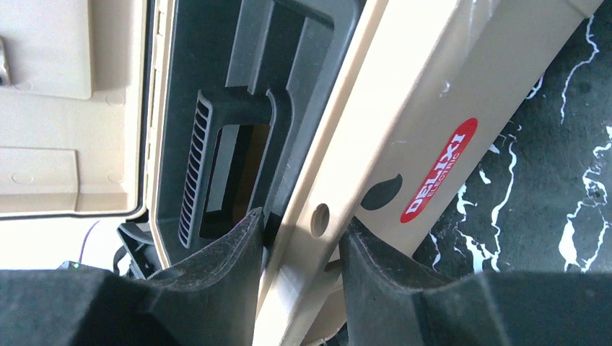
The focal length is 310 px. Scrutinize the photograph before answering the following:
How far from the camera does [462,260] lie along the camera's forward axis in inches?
9.78

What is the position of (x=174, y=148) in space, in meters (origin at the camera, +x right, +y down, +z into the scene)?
(-0.124, -0.026, 0.293)

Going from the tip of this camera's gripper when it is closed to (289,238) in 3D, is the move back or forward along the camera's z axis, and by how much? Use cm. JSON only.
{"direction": "back", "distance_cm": 1.9}

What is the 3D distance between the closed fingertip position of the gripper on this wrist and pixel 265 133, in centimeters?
8.1

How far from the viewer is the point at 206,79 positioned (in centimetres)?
26.3

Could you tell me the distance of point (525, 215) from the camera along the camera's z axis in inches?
8.32

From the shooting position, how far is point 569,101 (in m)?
0.188

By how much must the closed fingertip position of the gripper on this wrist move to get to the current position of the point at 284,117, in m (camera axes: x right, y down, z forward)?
(-0.011, -0.053, 0.035)

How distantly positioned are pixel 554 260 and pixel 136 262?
0.386 meters

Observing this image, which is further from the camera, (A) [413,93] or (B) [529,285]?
(A) [413,93]

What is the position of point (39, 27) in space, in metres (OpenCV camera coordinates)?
(-0.210, -0.117, 0.243)

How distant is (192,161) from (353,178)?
0.143 meters

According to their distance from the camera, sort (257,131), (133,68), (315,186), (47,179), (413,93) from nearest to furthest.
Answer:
(413,93), (315,186), (257,131), (133,68), (47,179)

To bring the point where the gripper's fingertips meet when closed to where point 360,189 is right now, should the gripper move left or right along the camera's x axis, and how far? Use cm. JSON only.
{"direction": "right", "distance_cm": 1.9}

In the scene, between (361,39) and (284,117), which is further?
(284,117)

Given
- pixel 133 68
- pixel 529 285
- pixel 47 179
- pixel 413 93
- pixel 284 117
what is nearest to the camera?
pixel 529 285

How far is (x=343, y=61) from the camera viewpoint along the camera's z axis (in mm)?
99

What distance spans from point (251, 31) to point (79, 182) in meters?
0.258

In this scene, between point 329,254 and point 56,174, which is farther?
point 56,174

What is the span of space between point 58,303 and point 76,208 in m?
0.375

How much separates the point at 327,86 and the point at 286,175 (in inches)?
1.49

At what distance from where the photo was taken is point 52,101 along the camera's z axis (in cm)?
28.9

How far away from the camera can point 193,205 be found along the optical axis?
0.734 ft

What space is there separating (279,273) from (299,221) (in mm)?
30

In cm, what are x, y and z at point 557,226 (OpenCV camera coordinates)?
(16.0, 3.2, 19.7)

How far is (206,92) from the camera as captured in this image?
18.1cm

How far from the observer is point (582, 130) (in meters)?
0.184
